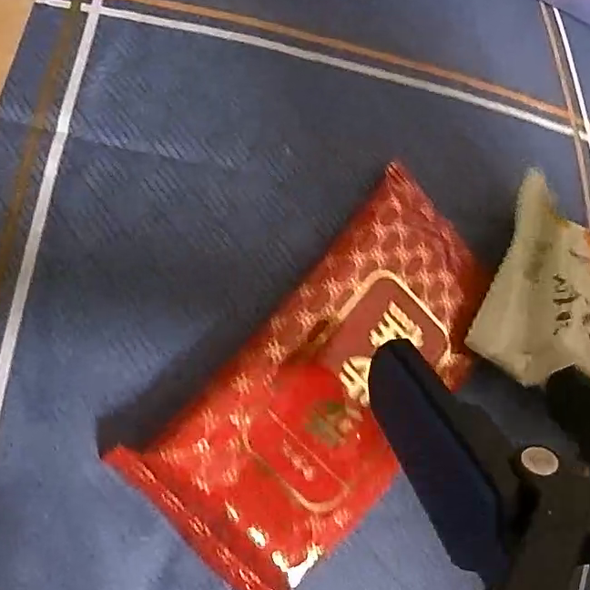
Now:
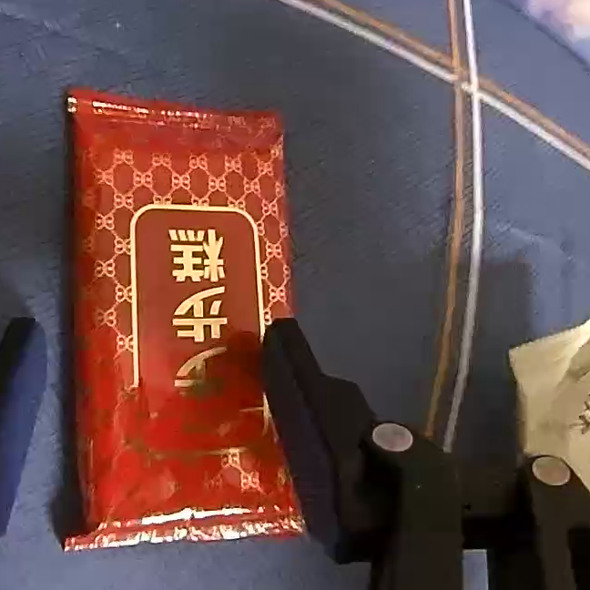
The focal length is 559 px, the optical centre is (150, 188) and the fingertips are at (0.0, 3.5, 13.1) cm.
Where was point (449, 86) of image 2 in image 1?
[569, 139]
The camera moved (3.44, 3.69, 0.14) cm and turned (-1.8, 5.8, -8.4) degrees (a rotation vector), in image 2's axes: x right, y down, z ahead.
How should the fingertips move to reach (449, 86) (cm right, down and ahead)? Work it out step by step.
In image 1: (569, 139)
Lens distortion: too large to triangulate
Estimated depth ≈ 18.9 cm
Right of the camera ≈ 11.4 cm
Down from the camera ≈ -3.9 cm
Offset = (right, down, depth) − fingertips = (11.4, -3.9, 18.9) − (0.0, 3.5, 13.1) = (11.4, -7.4, 5.8) cm
Is that point where the fingertips would close? no
